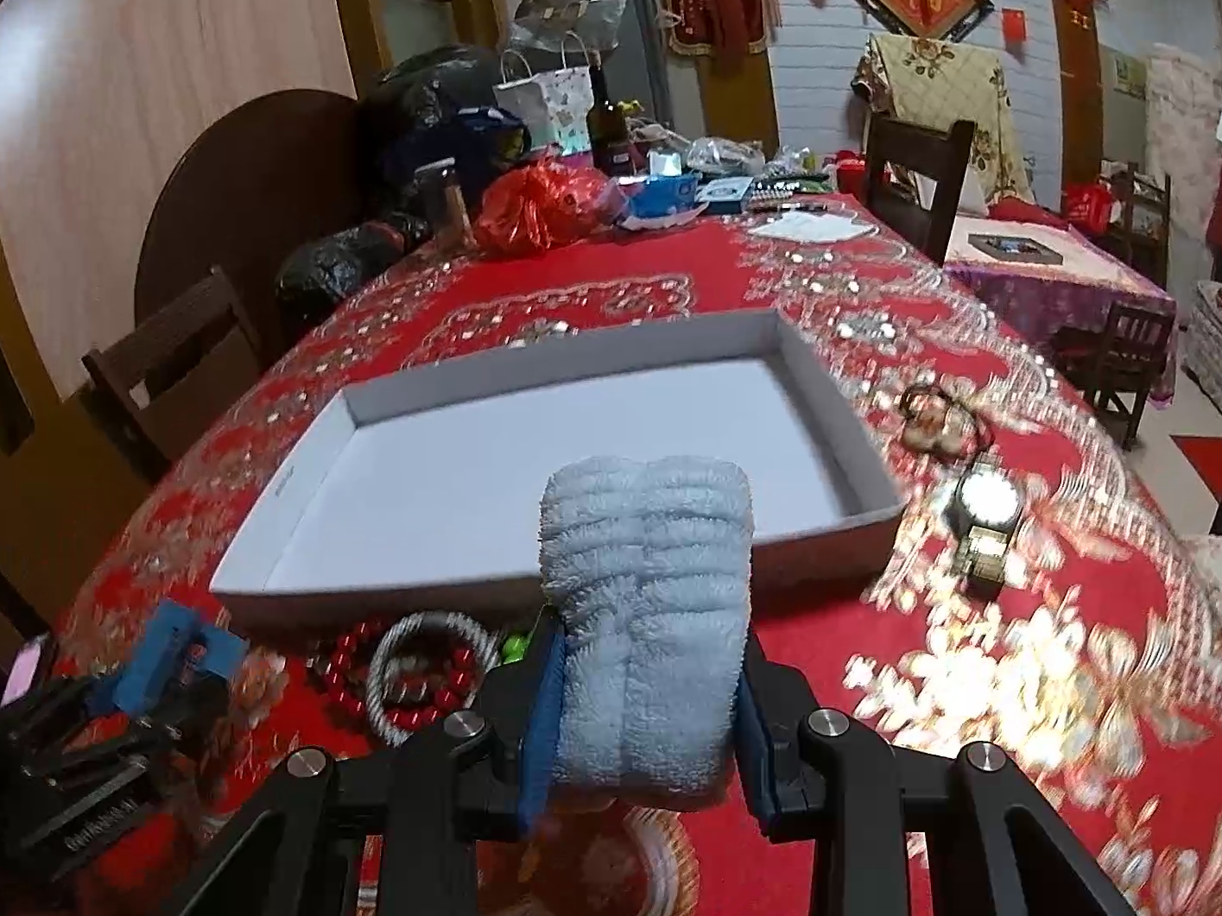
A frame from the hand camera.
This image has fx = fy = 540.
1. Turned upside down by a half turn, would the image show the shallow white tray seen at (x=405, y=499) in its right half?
yes
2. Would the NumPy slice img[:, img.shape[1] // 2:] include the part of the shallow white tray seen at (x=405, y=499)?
no
